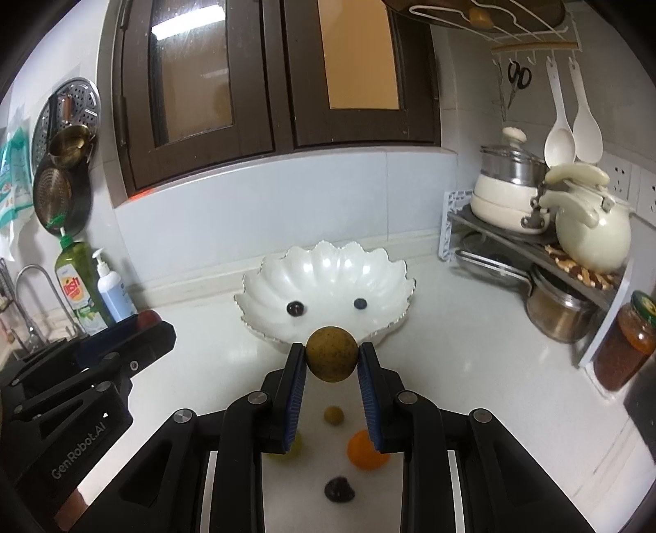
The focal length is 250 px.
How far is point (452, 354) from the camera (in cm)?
33.2
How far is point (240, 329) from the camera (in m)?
0.42
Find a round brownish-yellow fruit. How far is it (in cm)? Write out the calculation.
Position in the image: (331, 359)
Opposite edges: (312, 334), (351, 374)
Size in the image = sqrt((351 - 312)**2 + (374 - 334)**2) = 56 px
True size ~ 2.7 cm
Distance from the camera = focal length * true size / size in the image = 250 * 2.7 / 56 = 12.1 cm
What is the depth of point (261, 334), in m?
0.32
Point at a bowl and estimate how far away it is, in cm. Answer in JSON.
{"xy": [328, 267], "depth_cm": 51.0}
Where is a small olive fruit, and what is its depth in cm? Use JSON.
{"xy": [333, 415], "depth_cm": 25.8}
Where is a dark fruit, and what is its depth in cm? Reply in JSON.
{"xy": [338, 489], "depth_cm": 17.9}
